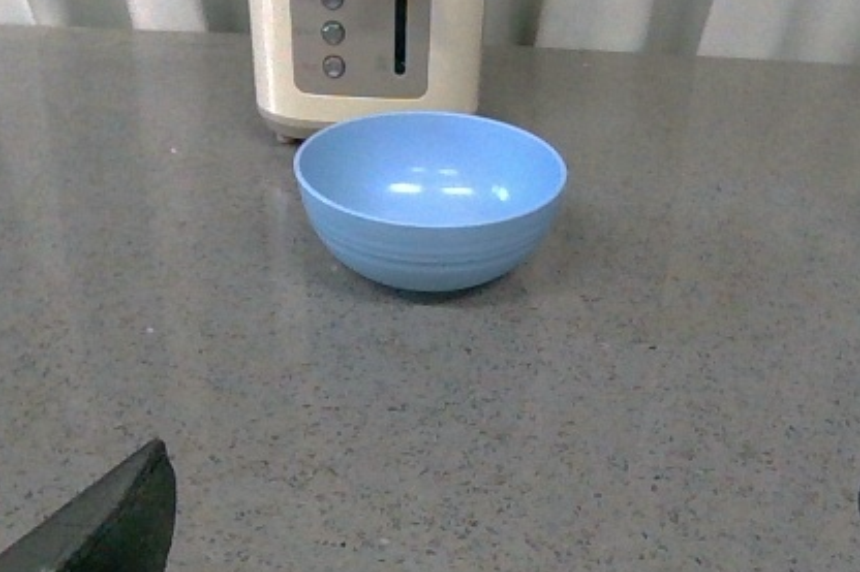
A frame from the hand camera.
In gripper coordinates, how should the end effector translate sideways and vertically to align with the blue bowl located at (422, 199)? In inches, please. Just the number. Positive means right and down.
-0.6, 4.4
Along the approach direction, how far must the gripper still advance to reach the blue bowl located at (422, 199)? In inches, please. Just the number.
13.7
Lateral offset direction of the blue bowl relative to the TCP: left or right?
left
